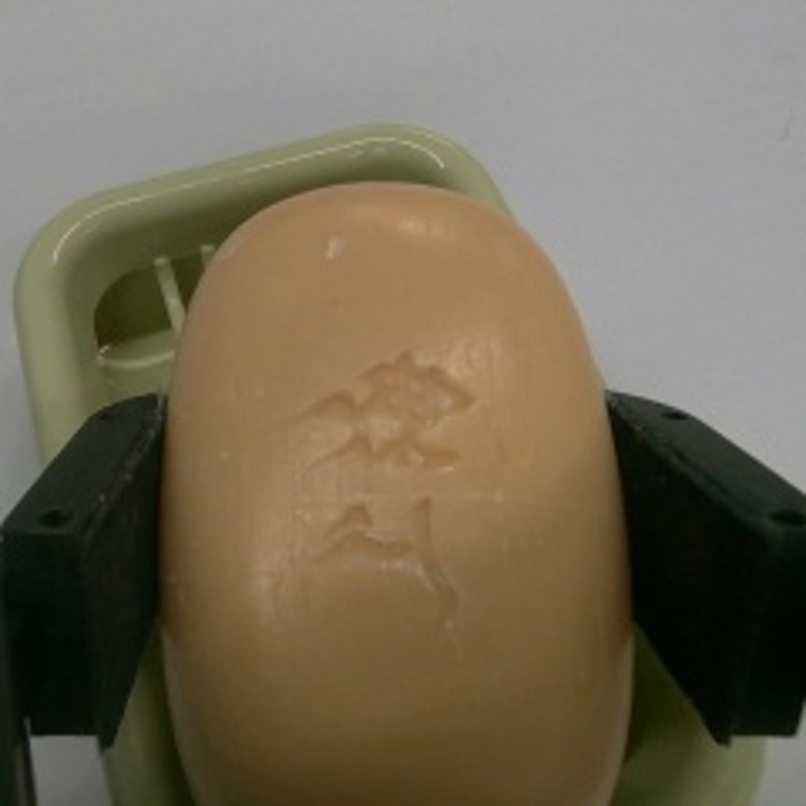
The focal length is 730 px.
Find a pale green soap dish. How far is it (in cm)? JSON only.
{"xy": [119, 253], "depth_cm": 12.7}
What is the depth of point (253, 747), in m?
0.072
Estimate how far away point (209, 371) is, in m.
0.085
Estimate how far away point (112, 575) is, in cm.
7.3
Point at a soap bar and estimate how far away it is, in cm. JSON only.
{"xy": [397, 609], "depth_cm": 7.2}
